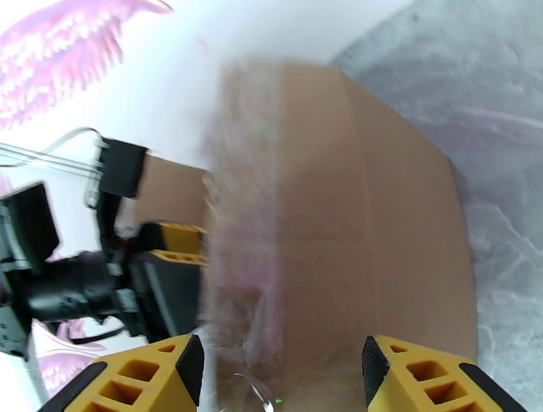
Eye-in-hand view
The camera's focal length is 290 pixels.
How far does the camera sit from point (233, 10) (cm)? Round it. Answer in a sentence. As far as I can tell, point (233, 10) is 33 centimeters from the camera.
Next: point (470, 284) or point (426, 293), which is closer to the camera? Answer in a sentence. From the camera's viewpoint, the closer of point (470, 284) and point (426, 293) is point (426, 293).
dist point (470, 284) to point (426, 293) (cm)? Round it. Tell me briefly. From point (470, 284) to point (426, 293) it is 9 centimeters.
What distance is point (317, 338) from the camera at (cm)? Round it. Tell me briefly. The distance between the lens and point (317, 338) is 9 centimeters.
I'd like the distance from the camera to point (282, 47). (Unit: cm) Round it. Tell me briefly. The camera depth at point (282, 47) is 40 centimeters.
Distance of point (233, 10) relative to point (398, 299) (cm)? Round it. Answer in a sentence. A straight line from point (398, 299) to point (233, 10) would be 41 centimeters long.
Please compute the straight-line distance between point (298, 156) and point (282, 47). (Unit: cm) Round it. Answer in a sentence. The segment joining point (298, 156) and point (282, 47) has a length of 37 centimeters.
